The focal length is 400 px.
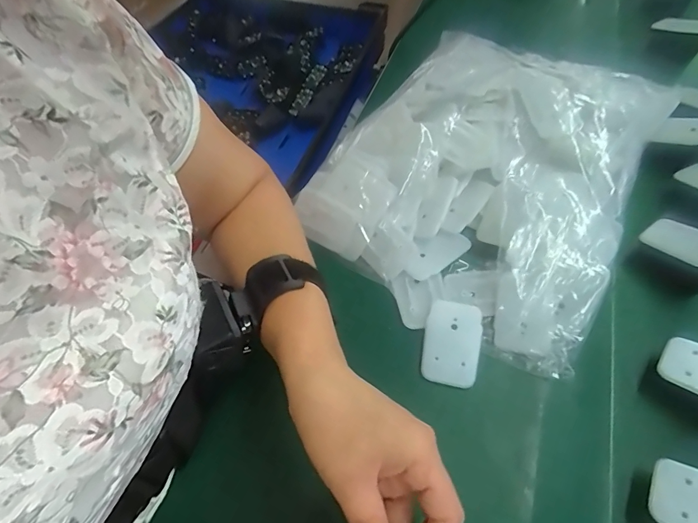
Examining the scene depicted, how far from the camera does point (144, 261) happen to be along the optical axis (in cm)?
19.8

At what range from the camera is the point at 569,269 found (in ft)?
1.069

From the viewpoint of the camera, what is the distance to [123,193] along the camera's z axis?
0.638ft

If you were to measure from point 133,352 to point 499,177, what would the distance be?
0.329 metres

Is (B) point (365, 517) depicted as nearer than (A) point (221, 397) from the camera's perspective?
Yes

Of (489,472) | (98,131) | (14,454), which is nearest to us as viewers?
(14,454)

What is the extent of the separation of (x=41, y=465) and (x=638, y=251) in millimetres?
432

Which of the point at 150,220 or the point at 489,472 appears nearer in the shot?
the point at 150,220

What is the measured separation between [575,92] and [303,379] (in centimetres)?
36.1

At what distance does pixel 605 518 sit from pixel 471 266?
0.663 ft

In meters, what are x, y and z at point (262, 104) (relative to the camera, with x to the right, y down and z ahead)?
(-0.163, -0.299, 0.771)

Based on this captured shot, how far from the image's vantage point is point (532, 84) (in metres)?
0.391

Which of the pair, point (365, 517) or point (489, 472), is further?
point (489, 472)

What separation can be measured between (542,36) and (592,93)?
589 mm

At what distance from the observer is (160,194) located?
0.206m

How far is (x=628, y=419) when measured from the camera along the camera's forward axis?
293mm

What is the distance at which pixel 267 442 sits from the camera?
287 mm

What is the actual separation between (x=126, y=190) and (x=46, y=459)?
11.7 cm

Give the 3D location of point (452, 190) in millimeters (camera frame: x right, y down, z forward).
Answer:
(99, -67, 379)

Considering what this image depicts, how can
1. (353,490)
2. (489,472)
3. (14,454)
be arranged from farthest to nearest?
(489,472)
(353,490)
(14,454)

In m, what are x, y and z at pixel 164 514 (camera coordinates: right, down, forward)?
(-0.123, 0.170, 0.274)

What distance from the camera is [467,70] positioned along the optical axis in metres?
0.406

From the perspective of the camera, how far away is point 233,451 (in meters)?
0.288
